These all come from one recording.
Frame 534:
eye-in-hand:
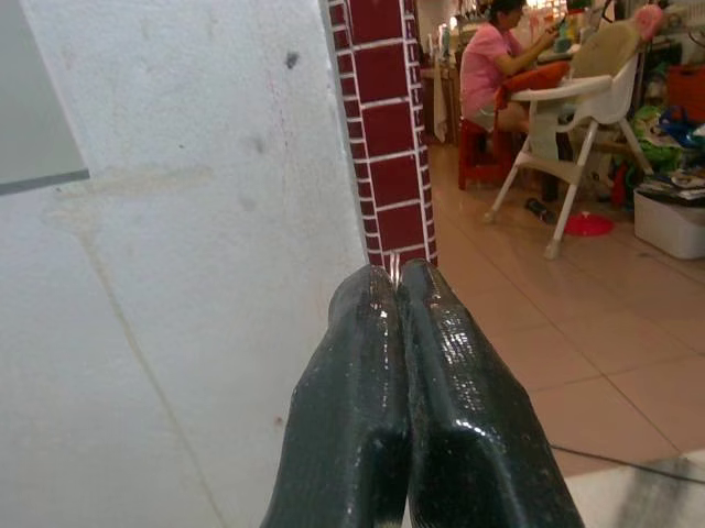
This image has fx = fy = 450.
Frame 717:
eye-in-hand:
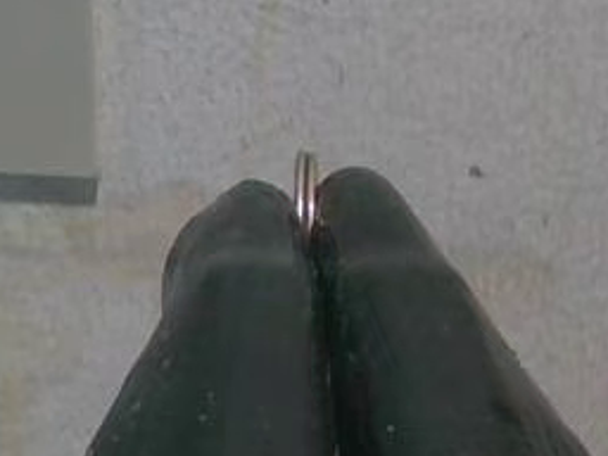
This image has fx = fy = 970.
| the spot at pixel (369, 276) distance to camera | 77 millimetres |
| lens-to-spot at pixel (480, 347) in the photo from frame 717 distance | 71 millimetres |
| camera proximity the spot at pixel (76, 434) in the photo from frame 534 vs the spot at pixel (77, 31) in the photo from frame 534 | The spot at pixel (77, 31) in the photo from frame 534 |
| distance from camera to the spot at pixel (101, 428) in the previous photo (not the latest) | 579 millimetres |
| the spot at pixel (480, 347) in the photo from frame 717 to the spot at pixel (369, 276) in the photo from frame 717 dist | 11 millimetres |
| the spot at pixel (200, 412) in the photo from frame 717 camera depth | 64 millimetres |
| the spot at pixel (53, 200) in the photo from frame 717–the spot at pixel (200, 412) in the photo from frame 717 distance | 187 millimetres |
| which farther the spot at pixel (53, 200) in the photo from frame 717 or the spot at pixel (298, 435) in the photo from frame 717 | The spot at pixel (53, 200) in the photo from frame 717 |
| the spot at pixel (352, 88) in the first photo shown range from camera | 415 millimetres |
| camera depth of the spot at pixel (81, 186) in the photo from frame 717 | 238 millimetres |
